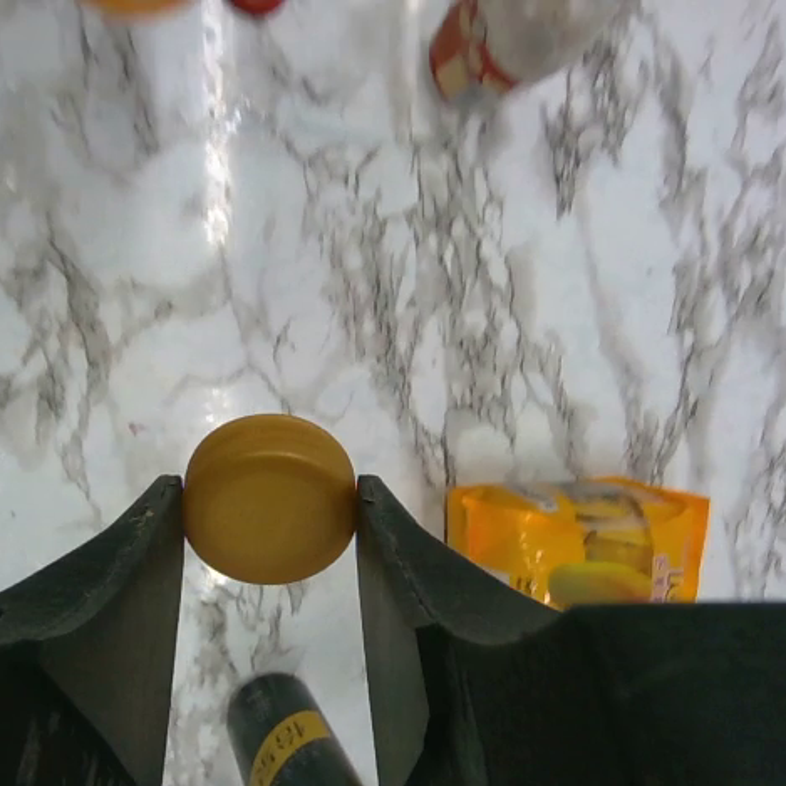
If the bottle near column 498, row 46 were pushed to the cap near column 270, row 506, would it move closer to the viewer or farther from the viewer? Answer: closer
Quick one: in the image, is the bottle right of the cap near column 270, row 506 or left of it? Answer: right
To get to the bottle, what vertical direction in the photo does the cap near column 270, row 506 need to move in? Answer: up
